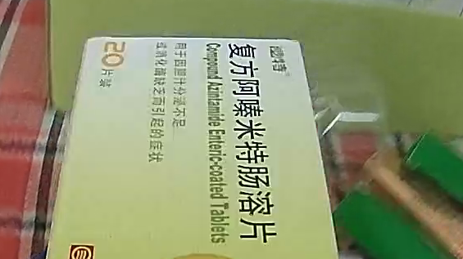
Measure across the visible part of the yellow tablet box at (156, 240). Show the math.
True size ≈ 6.0 cm
Edge pixels: (48, 247), (331, 230)
Size in the image = √((331 - 48)² + (247 - 230)²) = 284 px
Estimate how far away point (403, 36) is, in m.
0.311
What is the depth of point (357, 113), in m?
0.286
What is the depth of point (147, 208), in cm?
13.0
